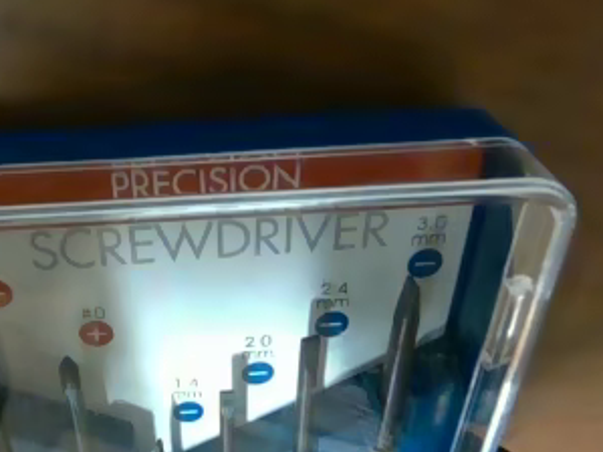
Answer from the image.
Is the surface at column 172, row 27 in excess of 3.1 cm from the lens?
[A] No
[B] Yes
[B]
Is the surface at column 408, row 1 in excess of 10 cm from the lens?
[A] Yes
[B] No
[B]
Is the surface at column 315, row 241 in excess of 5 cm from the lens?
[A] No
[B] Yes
[B]
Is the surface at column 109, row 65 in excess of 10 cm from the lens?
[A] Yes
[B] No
[B]
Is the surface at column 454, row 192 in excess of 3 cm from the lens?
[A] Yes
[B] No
[A]
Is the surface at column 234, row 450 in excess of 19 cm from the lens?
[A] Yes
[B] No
[B]
